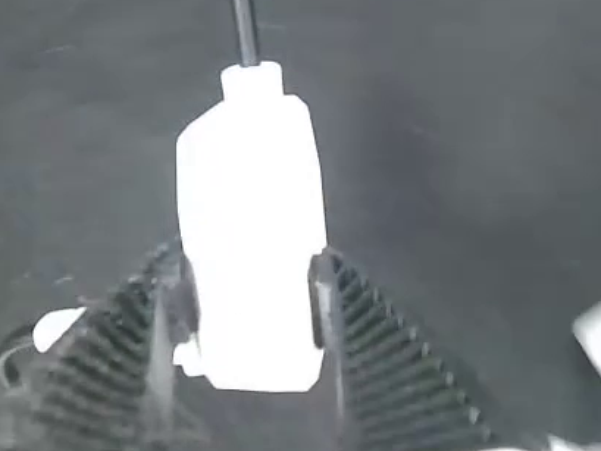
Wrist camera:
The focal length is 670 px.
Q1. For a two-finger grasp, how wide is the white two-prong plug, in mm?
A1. Approximately 29 millimetres

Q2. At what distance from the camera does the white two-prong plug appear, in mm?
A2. Approximately 129 millimetres

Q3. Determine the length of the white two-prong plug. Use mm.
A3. Approximately 63 millimetres

